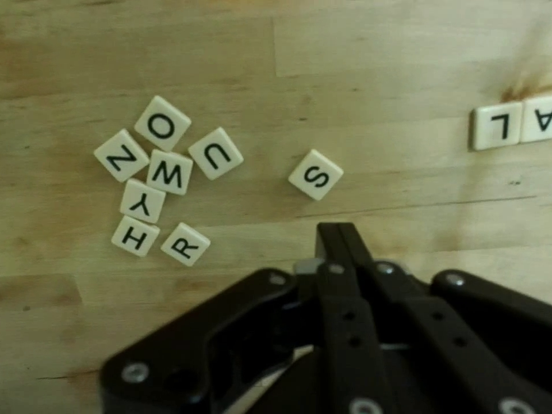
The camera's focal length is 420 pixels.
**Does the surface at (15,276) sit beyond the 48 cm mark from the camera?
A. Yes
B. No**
B

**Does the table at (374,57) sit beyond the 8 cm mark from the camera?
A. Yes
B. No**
A

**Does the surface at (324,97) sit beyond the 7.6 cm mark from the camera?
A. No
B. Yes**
B

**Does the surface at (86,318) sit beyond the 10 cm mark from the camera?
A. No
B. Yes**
B

